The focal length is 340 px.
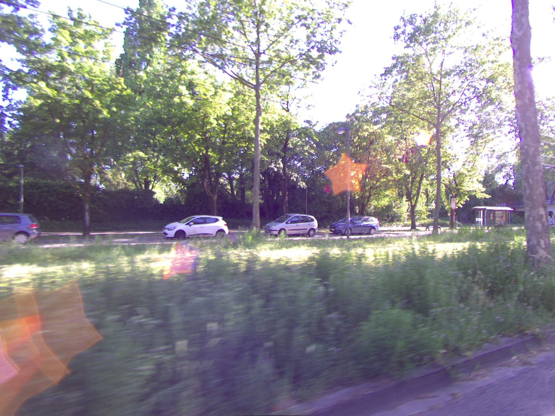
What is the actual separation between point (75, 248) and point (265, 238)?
260 inches

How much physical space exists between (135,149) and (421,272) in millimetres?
26269

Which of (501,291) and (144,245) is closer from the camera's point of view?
(501,291)

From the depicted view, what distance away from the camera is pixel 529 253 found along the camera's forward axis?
607cm

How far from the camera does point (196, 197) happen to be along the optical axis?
32.6 m

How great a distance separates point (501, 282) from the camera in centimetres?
555

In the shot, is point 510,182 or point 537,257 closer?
point 537,257

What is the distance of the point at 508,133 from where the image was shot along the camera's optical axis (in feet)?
97.2

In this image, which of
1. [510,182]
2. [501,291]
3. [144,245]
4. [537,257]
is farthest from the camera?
[510,182]

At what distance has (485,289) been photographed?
5308 mm

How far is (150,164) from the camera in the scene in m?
27.0

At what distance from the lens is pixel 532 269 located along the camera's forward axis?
196 inches

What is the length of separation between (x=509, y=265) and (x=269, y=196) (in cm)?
3344

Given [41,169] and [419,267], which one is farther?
[41,169]

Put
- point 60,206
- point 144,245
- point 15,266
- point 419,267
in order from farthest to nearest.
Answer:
point 60,206 → point 144,245 → point 15,266 → point 419,267

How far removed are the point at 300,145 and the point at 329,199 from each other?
7719 millimetres

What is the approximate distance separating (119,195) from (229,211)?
10358 millimetres

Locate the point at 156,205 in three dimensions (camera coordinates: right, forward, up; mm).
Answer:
(-10866, 30782, 252)

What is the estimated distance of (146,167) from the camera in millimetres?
26090

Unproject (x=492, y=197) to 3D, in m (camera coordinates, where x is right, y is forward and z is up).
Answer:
(44.81, 71.10, 2.20)

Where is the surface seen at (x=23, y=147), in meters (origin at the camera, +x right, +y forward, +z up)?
(-23.21, 31.41, 5.31)

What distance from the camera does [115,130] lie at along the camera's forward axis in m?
20.9

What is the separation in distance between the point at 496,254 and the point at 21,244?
12.8 meters
